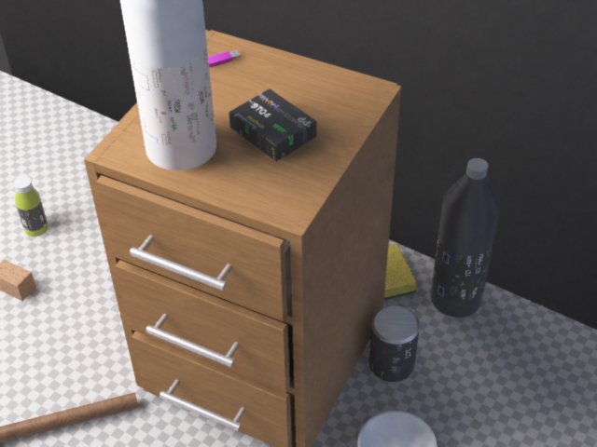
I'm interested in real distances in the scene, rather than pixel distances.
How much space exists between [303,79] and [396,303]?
1.692ft

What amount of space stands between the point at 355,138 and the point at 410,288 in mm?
511

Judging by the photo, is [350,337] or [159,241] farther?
[350,337]

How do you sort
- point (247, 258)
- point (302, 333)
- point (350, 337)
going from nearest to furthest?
point (247, 258), point (302, 333), point (350, 337)

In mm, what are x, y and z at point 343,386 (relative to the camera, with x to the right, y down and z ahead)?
(72, 260, 1557)

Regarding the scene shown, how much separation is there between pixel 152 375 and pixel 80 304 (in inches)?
10.27

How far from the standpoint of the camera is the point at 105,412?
151.1 centimetres

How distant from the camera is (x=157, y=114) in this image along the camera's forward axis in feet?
3.71

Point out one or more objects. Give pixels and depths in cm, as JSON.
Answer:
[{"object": "box", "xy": [272, 124], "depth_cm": 120.9}]

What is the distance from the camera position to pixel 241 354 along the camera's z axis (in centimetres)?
132.9

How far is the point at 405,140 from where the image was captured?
6.649 feet

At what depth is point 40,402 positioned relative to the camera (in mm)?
1546

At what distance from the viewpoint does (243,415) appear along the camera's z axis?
1.45m

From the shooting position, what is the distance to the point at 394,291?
5.468ft

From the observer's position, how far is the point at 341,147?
121.8 cm

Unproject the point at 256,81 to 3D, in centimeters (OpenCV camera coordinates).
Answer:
(-5.7, -19.0, 131.0)

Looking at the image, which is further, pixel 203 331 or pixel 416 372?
pixel 416 372

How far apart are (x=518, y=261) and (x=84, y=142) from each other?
3.060ft
